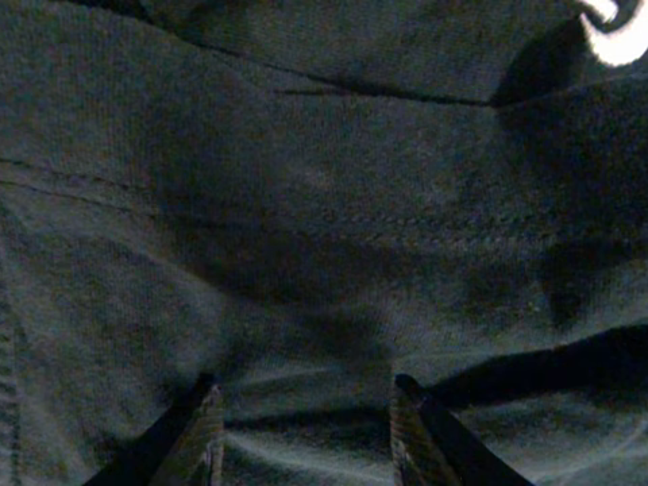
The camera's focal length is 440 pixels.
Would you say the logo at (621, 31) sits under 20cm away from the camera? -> yes
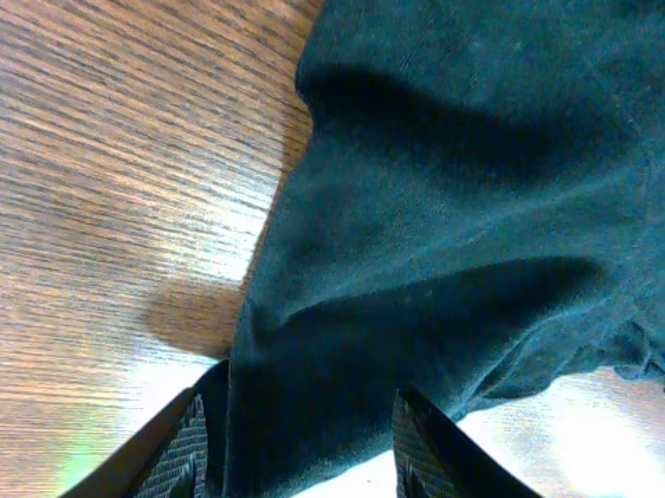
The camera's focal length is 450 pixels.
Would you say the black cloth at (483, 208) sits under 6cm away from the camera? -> no
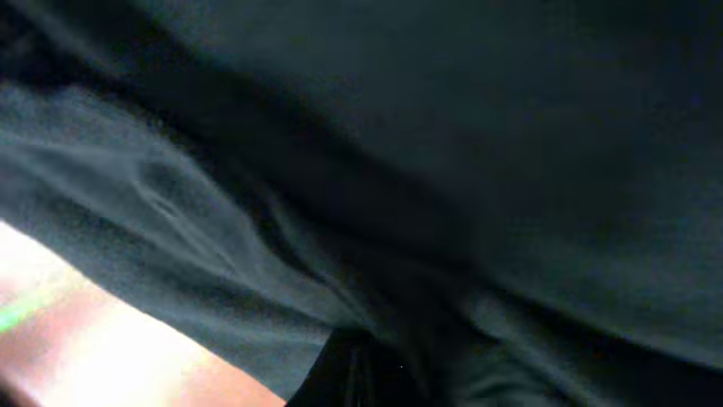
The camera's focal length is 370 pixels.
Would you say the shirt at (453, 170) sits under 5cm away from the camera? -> no
